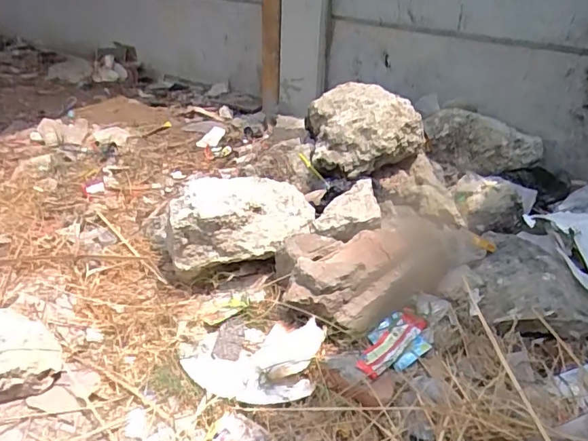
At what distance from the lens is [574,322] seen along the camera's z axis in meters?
1.03

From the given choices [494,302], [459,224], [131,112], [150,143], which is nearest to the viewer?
[494,302]

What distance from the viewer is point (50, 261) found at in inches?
48.83

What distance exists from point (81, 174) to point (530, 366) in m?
1.35

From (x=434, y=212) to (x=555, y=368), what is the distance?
480 millimetres

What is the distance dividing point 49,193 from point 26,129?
1.496ft

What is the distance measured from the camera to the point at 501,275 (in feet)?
3.66

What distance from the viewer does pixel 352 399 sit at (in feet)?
2.95

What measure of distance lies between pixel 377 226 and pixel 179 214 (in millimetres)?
462

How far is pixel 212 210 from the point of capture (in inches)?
43.41

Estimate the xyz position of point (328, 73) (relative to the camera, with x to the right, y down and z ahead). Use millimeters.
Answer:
(130, -548, 1850)

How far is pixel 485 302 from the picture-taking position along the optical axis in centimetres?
106.6

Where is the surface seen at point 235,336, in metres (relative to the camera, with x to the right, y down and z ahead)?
(-0.123, 0.246, 1.054)

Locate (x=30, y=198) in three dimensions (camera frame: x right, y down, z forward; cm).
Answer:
(-76.9, -6.5, 145.2)

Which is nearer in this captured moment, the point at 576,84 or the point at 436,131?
the point at 576,84

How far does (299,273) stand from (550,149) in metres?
0.94

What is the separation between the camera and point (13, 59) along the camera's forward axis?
2.34m

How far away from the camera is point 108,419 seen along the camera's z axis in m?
0.92

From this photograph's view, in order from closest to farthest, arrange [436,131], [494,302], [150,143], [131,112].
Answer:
[494,302]
[436,131]
[150,143]
[131,112]

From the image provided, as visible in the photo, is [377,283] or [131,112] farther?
[131,112]

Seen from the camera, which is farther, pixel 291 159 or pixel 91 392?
pixel 291 159

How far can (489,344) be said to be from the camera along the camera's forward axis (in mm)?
983

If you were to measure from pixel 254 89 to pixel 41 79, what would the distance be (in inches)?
37.45
